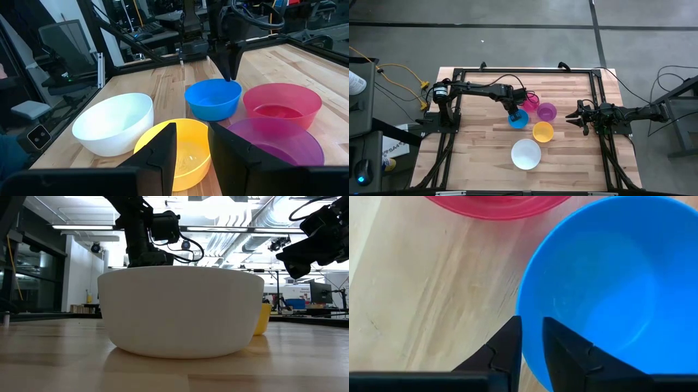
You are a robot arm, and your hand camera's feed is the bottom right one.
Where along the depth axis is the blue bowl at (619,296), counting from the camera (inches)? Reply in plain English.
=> From the lens, the blue bowl at (619,296) is about 6.4 in away.
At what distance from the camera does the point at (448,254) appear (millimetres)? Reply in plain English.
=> The distance between the lens and the point at (448,254) is 151 mm.
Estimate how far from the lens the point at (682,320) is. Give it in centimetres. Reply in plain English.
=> The distance from the camera to the point at (682,320) is 14.7 cm.
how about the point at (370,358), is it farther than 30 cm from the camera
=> no
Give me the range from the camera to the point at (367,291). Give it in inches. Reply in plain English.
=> Looking through the camera, the point at (367,291) is about 5.8 in away.
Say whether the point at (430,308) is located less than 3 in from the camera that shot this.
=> no
